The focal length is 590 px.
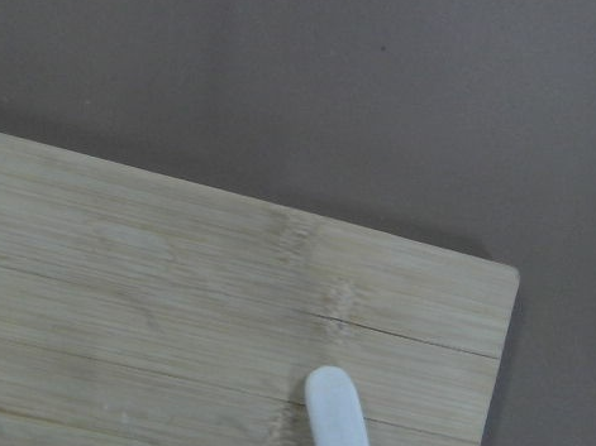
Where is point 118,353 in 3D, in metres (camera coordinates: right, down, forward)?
(-0.060, 0.043, 0.195)

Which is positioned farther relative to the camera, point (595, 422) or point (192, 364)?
point (595, 422)

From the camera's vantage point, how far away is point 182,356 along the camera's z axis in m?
0.199

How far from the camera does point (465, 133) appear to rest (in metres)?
0.228

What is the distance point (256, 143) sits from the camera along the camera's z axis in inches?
8.44

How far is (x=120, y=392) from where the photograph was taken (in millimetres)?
195

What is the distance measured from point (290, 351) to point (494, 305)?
7.7 centimetres

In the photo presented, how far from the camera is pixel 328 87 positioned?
0.720ft

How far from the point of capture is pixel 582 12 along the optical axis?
236 mm

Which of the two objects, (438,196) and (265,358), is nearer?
(265,358)

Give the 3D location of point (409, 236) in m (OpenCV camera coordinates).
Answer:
(0.042, 0.005, 0.224)

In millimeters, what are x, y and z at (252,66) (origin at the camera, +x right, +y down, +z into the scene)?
(-17, -57, 214)

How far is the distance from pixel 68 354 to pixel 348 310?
0.312 feet

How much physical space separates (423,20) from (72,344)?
173 millimetres

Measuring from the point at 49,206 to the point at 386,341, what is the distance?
0.124 metres

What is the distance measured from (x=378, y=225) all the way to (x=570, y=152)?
83mm

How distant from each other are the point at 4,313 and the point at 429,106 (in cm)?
16.7

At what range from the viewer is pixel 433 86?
0.226 metres

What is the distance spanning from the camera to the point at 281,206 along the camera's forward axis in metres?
0.205

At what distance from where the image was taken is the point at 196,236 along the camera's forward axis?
0.656 ft
